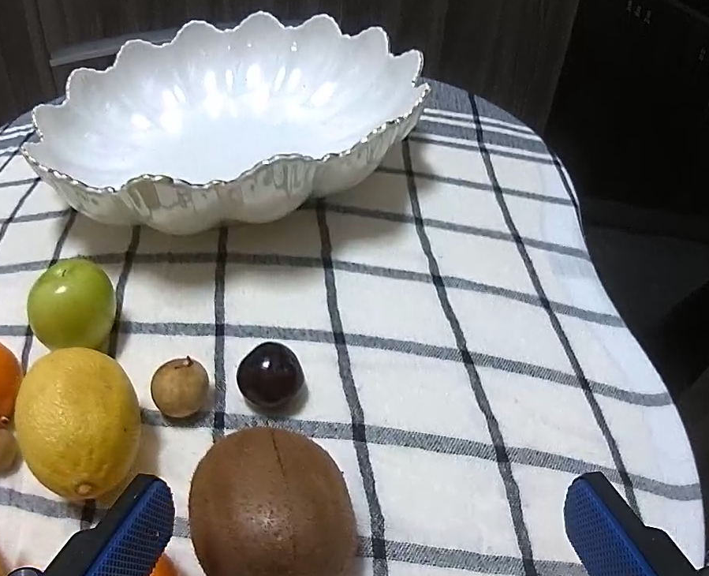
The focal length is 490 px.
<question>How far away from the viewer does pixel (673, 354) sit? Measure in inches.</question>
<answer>18.8 inches</answer>
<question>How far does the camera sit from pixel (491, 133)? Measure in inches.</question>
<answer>15.6 inches</answer>
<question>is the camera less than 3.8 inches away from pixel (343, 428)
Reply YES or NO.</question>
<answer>NO</answer>
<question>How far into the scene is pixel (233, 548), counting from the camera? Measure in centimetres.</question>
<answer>12.6 centimetres</answer>
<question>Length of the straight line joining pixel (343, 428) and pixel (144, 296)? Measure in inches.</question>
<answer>5.4 inches</answer>
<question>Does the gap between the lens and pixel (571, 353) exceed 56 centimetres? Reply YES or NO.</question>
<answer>NO</answer>
